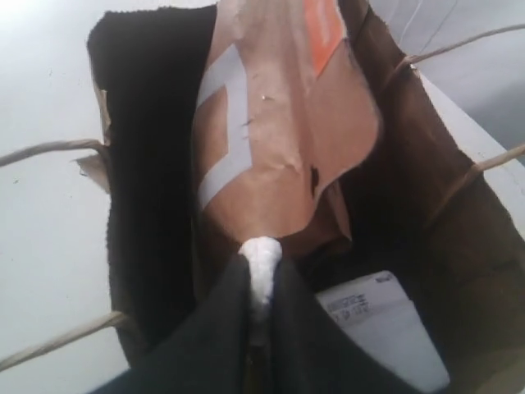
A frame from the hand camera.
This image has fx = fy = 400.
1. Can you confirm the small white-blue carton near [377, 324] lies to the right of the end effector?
Yep
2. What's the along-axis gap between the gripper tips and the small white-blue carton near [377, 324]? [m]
The remaining forward travel before the fingers are even with the small white-blue carton near [377, 324] is 0.012 m.
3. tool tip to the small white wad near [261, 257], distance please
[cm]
Measured at the fingertips, my distance to the small white wad near [261, 257] is 1.3 cm.
